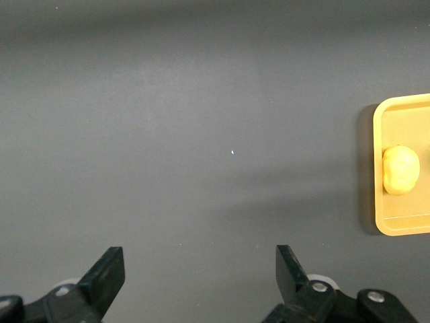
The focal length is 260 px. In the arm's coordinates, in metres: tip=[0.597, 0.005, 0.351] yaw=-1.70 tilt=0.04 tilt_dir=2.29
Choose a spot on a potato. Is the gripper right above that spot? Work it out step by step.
Potato: at (401, 170)
Going straight down, the gripper lands at: (217, 173)
Gap right in the picture ~ 0.328 m
Gap up in the picture ~ 0.008 m
Picture right, in the arm's axes = (cos(yaw), sin(yaw)) = (cos(-1.70), sin(-1.70)) = (-0.129, -0.992)
Picture up, in the arm's axes = (-sin(yaw), cos(yaw)) = (0.992, -0.129)
Move = gap right * picture right + gap up * picture up = 0.328 * (-0.129, -0.992) + 0.008 * (0.992, -0.129) = (-0.034, -0.326) m
Target = tip + move = (0.597, 0.005) + (-0.034, -0.326) = (0.563, -0.321) m
Length of the move = sqrt((-0.034)**2 + (-0.326)**2) = 0.328 m
Lined up (within 0.02 m)? 0.328 >= 0.02, so no
